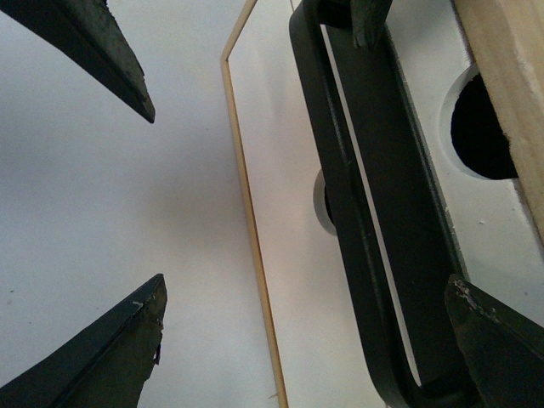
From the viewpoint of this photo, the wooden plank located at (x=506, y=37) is 10.0 centimetres away.
